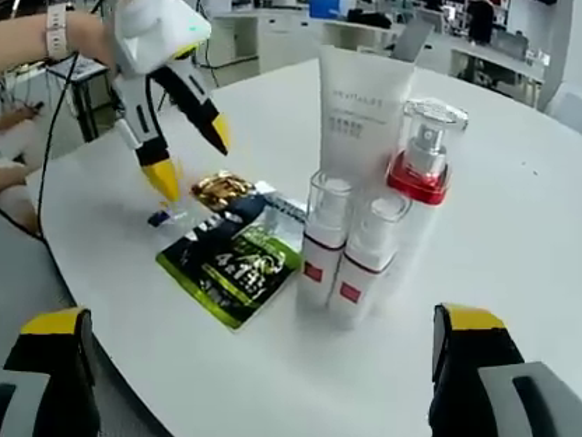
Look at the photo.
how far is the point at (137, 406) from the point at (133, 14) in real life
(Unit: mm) roughly 289 mm
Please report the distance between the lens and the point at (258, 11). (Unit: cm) Around 273.5 cm.
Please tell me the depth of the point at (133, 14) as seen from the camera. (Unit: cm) I'd say 15.4 cm.
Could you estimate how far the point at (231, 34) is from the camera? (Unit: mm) Roughly 3038 mm from the viewpoint.
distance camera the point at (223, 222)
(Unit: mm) About 309 mm from the camera.
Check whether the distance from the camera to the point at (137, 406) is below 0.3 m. yes
